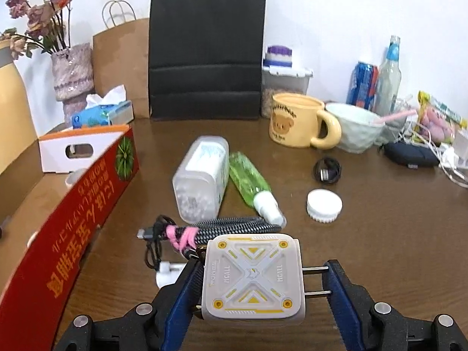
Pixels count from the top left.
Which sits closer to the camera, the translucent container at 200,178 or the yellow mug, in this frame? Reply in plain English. The translucent container is closer.
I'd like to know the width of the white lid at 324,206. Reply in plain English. That'd be about 4 centimeters.
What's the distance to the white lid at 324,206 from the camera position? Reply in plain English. It's roughly 25 centimeters from the lens.
